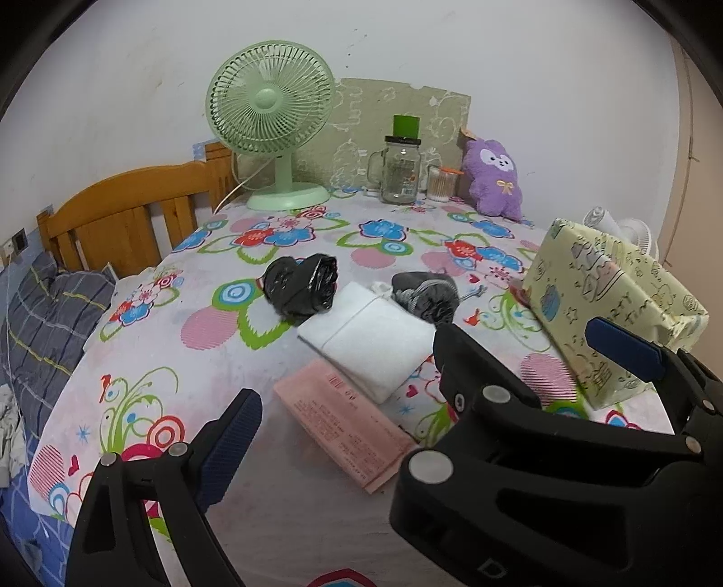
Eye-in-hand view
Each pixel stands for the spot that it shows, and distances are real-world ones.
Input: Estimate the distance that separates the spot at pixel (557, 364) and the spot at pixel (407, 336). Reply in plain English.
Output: distance from the spot at pixel (557, 364) to the spot at pixel (407, 336) is roughly 144 mm
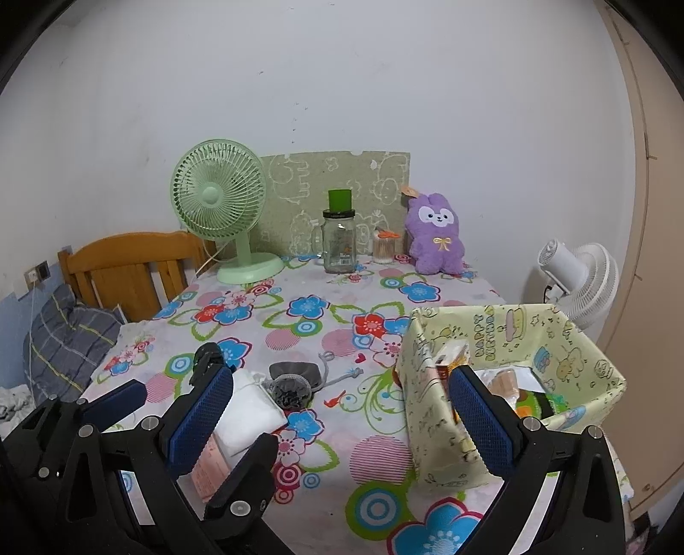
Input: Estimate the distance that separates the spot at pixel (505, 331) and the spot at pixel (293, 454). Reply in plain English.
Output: distance from the spot at pixel (505, 331) to the spot at pixel (293, 454) is roughly 258 mm
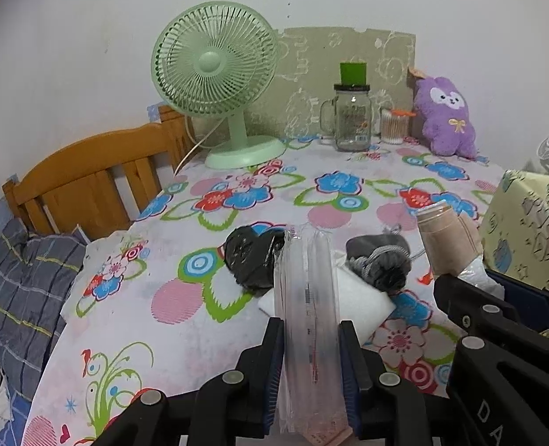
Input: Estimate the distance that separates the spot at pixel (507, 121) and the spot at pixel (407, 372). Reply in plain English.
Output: distance from the spot at pixel (507, 121) to the spot at pixel (407, 372) is roughly 819 mm
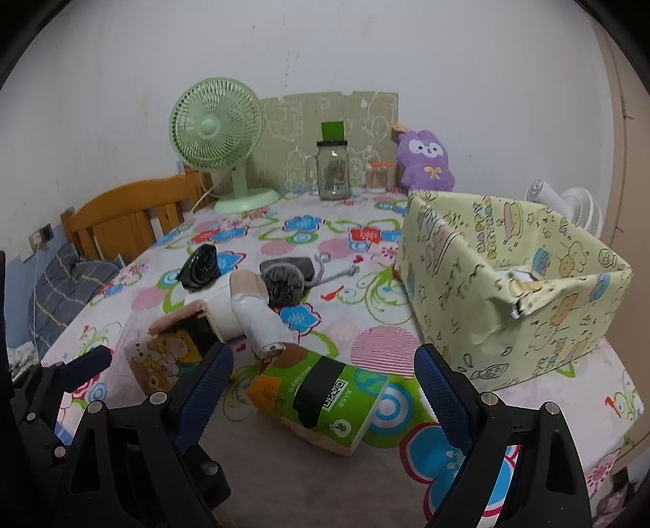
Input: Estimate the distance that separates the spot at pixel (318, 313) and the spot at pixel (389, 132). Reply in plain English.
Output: distance from the spot at pixel (318, 313) to the spot at pixel (389, 132) is roughly 589 mm
